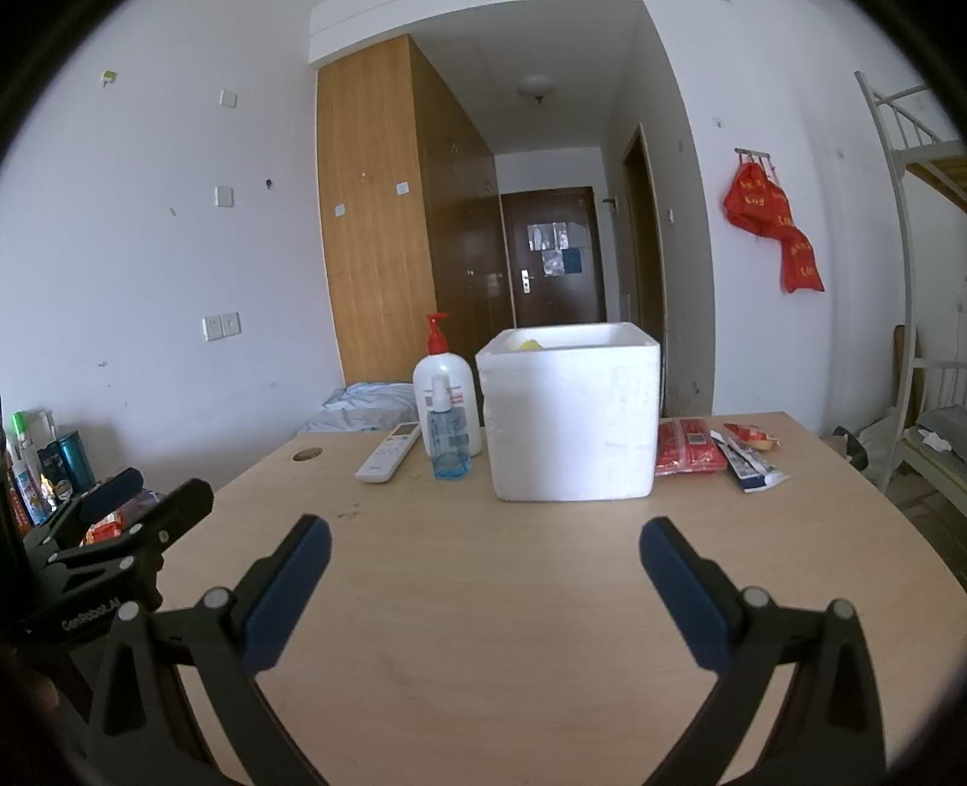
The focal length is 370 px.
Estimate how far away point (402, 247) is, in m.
1.623
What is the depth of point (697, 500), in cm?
33.6
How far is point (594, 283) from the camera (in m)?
3.773
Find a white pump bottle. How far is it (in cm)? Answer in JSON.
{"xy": [460, 376], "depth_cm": 47.2}
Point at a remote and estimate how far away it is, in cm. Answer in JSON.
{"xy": [390, 459], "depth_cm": 49.5}
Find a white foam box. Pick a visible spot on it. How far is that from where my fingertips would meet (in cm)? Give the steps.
Where the fingertips would meet: at (487, 513), depth: about 12.9 cm
White foam box: at (572, 415), depth: about 34.4 cm
Ahead = object depth - fingertip depth = 34.4 - 12.9 = 21.5 cm
Right of the fingertips: about 8.1 cm
Down from the fingertips: about -3.3 cm
Distance = sqrt(ahead^2 + right^2 + down^2) = sqrt(21.5^2 + 8.1^2 + (-3.3)^2) = 23.2 cm
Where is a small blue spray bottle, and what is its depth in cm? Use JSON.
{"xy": [449, 438], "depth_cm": 44.9}
